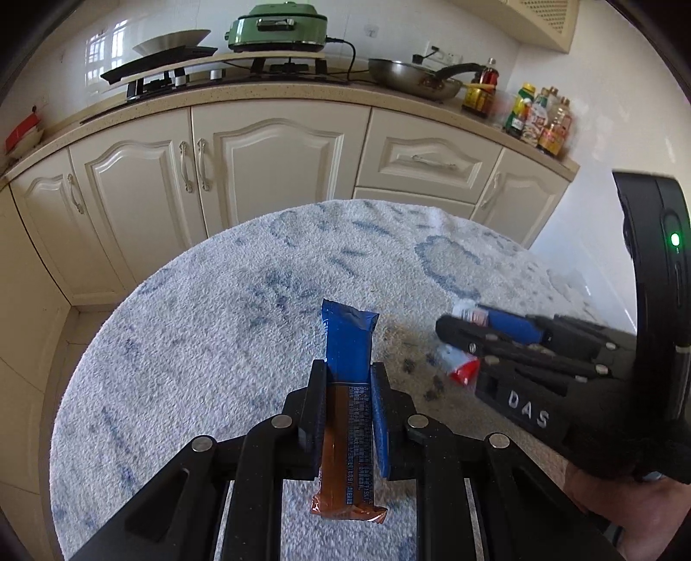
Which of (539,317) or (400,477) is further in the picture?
(539,317)

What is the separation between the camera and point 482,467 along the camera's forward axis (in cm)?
6.2

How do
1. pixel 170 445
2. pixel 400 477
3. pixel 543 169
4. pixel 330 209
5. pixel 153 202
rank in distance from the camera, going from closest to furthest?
pixel 400 477
pixel 170 445
pixel 330 209
pixel 153 202
pixel 543 169

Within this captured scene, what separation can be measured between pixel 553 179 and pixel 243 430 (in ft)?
3.542

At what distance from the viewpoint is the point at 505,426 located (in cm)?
13.7

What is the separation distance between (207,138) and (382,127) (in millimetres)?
398

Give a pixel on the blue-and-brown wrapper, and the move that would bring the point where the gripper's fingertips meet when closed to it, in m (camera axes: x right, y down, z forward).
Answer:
(347, 345), offset (0.000, -0.016, -0.010)

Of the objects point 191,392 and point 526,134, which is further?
point 526,134

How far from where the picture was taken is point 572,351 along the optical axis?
121mm

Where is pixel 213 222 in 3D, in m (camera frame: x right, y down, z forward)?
(-0.362, -0.217, 0.641)

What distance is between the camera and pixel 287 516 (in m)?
0.093

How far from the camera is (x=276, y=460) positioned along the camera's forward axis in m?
0.064

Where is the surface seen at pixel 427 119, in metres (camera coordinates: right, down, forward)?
(0.188, -0.435, 0.514)

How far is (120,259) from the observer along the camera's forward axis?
2.095 ft

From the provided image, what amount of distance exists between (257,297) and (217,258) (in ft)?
0.169

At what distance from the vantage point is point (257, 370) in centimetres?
13.9

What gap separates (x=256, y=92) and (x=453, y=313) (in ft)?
1.832

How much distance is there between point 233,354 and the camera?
14.1 centimetres
